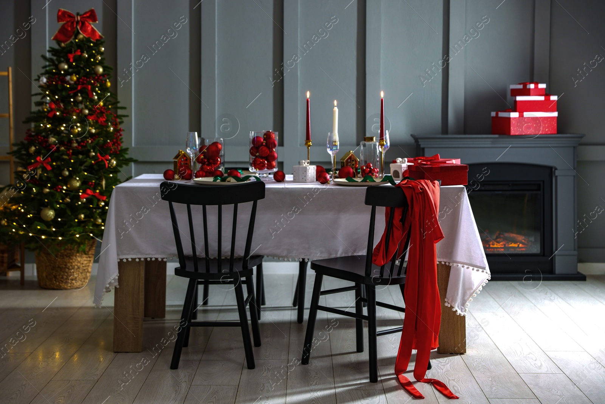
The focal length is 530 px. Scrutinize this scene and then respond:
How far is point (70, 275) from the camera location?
3.61 metres

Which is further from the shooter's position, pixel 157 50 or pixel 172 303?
pixel 157 50

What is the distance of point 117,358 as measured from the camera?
96.0 inches

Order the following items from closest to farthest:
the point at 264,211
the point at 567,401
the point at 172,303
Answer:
the point at 567,401 < the point at 264,211 < the point at 172,303

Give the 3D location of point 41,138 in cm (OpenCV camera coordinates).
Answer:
(-171, -42, 349)

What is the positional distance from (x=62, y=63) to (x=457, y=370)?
302 cm

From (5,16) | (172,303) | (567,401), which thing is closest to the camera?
(567,401)

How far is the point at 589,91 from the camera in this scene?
4.03 meters

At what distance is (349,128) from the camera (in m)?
4.08

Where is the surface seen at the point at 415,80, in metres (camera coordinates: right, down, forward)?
(0.86, -0.92, 4.05)

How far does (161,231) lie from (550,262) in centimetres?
288

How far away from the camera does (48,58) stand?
361 cm

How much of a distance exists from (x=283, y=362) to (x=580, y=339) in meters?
1.51

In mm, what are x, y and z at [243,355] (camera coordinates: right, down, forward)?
(-274, 716, 2486)

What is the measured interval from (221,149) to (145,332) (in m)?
1.03

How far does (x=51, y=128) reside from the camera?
3.49 m

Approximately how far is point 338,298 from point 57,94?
7.47ft

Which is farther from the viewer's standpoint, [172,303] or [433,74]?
[433,74]

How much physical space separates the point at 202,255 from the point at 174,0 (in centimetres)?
231

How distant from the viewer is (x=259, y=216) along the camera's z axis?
2.48m

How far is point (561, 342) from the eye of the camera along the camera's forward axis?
264cm

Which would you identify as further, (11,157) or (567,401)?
(11,157)

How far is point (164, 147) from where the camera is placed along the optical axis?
3992 millimetres
